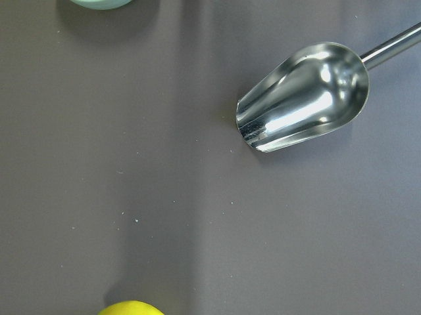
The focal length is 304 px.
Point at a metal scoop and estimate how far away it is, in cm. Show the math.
Location: (302, 95)
Edge pixels: (316, 44), (348, 122)
Span in the image = √((348 − 316)² + (122 − 44)²) = 84 px
Real span ≈ 9.6 cm
Distance = focal length × real span / span in the image = 304 × 9.6 / 84 = 34.7 cm
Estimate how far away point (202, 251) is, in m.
0.365
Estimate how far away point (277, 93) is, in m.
0.353
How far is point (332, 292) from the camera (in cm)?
35.4
